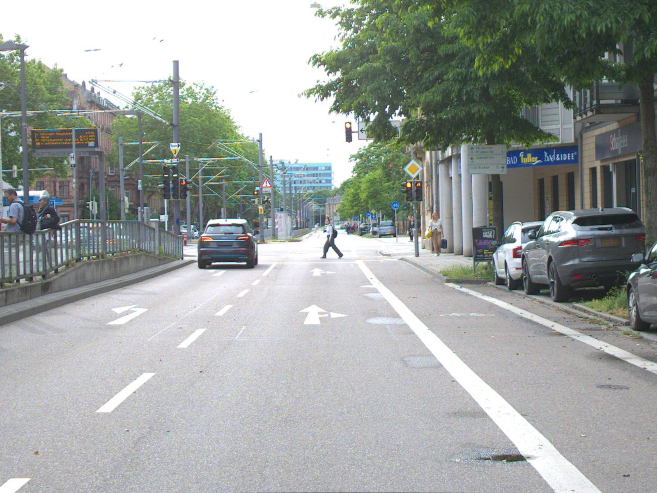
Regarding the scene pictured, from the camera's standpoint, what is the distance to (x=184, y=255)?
4900 cm

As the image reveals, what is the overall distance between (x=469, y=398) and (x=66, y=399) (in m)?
3.42

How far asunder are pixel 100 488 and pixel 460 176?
5198 centimetres

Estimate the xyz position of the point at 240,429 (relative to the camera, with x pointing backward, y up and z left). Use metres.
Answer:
(-10.30, -1.33, 0.64)

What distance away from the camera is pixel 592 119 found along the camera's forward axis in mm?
41213

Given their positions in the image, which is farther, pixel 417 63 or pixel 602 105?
pixel 602 105

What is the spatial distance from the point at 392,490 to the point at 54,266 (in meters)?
20.2

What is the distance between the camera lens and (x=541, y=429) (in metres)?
10.1

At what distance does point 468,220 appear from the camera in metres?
55.6

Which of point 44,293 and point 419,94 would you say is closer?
point 44,293

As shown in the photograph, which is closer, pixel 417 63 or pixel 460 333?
pixel 460 333

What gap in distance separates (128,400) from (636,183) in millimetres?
33311

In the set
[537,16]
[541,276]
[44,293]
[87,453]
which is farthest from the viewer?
[541,276]

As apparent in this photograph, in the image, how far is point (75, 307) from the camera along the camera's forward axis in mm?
24779

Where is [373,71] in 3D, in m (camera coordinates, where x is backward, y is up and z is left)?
(-35.11, 4.34, -1.12)

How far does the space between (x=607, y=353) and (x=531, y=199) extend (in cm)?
4354

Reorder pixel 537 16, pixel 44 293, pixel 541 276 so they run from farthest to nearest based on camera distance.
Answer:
pixel 541 276, pixel 44 293, pixel 537 16

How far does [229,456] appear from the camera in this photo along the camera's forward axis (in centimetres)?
898

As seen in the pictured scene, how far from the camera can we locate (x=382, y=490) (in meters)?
7.94

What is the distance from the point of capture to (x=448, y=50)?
3603cm

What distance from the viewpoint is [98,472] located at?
27.6 feet

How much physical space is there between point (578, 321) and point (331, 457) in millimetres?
12829

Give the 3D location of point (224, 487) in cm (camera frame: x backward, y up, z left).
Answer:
(-791, -135, 58)
